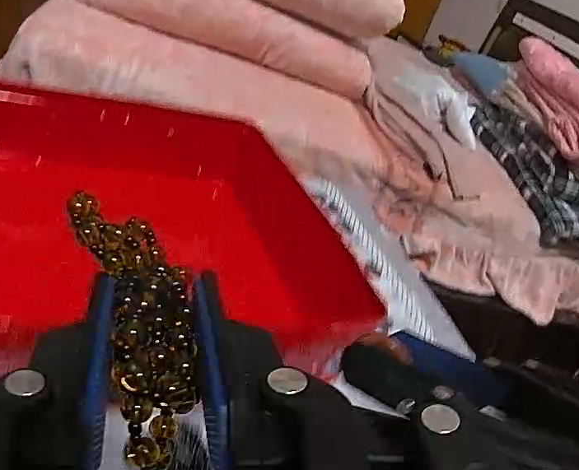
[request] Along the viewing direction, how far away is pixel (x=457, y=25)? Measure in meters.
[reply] Approximately 3.096m
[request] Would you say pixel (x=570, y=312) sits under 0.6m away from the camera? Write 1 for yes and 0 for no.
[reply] 0
